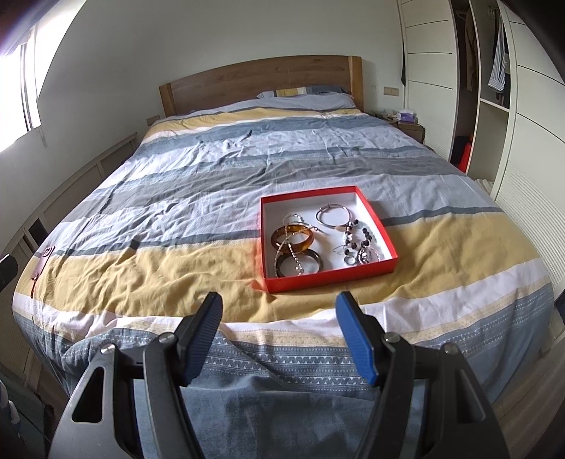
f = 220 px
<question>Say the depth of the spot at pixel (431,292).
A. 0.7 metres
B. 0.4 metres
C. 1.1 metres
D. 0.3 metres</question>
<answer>D. 0.3 metres</answer>
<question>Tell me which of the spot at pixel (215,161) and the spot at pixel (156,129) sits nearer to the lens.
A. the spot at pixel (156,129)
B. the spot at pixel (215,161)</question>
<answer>B. the spot at pixel (215,161)</answer>
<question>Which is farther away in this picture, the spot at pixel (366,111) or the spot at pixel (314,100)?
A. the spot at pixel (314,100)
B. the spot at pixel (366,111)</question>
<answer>B. the spot at pixel (366,111)</answer>
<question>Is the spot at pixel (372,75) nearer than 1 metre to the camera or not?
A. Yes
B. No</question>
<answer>B. No</answer>
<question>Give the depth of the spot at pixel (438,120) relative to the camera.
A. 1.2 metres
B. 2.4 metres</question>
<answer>A. 1.2 metres</answer>
